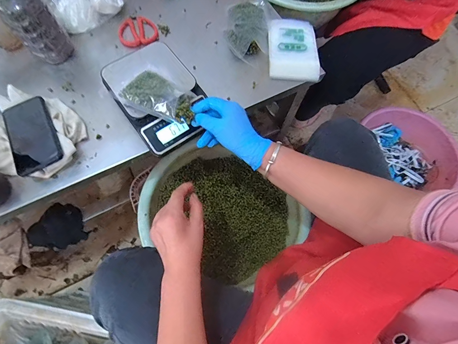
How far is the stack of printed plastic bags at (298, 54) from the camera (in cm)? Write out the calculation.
Opposite edges: (295, 19), (295, 80)
Physical span across the line of sight ≈ 13.9 cm
Span in the image = 80 - 19 = 61 px
Focal length ≈ 260 px
Distance from the camera = focal length * physical span / span in the image = 260 * 13.9 / 61 = 59.2 cm
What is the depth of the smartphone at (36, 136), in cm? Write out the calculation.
Opposite edges: (20, 102), (41, 170)
Physical span across the line of sight ≈ 13.0 cm
Span in the image = sqrt((41 - 20)^2 + (170 - 102)^2) = 71 px
Distance from the camera = focal length * physical span / span in the image = 260 * 13.0 / 71 = 47.6 cm
